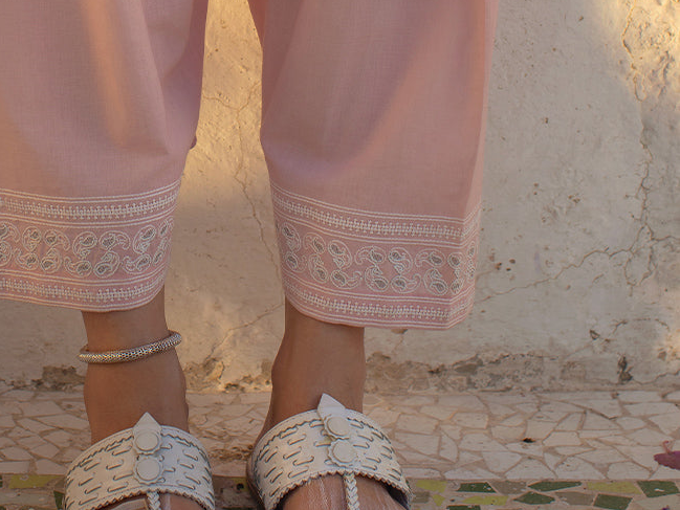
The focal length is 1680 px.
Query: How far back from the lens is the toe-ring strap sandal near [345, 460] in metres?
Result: The toe-ring strap sandal near [345, 460] sits about 1.05 meters away.
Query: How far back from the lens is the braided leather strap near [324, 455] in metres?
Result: I'd say 1.06 meters.
